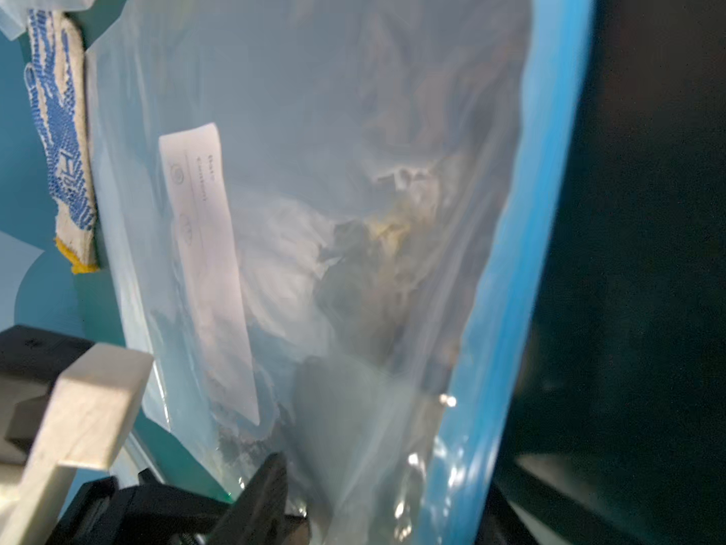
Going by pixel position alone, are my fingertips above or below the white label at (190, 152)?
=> The fingertips appear below the white label at (190, 152) in the photo.
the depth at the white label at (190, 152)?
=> I'd say 150mm.
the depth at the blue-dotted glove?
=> I'd say 262mm.
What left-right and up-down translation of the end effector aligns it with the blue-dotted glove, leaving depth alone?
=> Approximately 240mm left and 109mm up.
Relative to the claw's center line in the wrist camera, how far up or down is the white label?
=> Roughly 69mm up.
